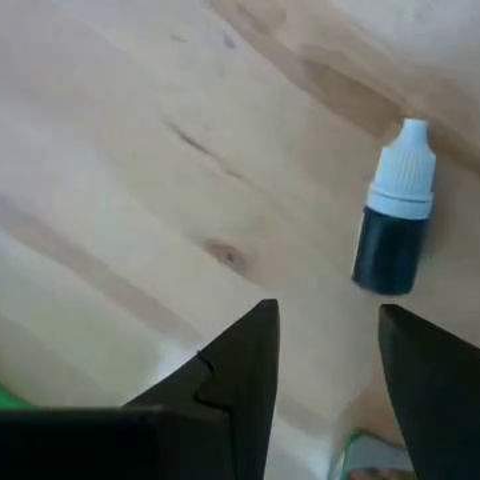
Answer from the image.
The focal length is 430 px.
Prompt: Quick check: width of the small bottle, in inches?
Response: Roughly 0.7 in.

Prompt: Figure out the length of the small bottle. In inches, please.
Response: Roughly 1.9 in.

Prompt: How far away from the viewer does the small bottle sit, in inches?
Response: Roughly 4.5 in.

